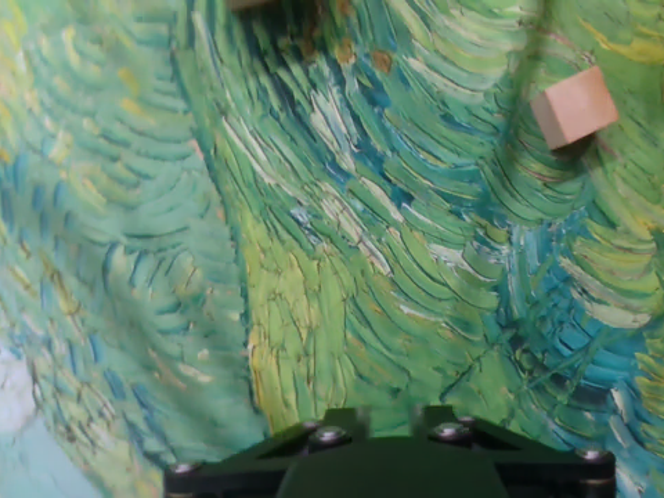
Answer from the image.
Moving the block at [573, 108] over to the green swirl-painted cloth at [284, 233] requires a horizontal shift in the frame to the left.
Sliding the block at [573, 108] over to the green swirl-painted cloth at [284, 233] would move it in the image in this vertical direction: down.
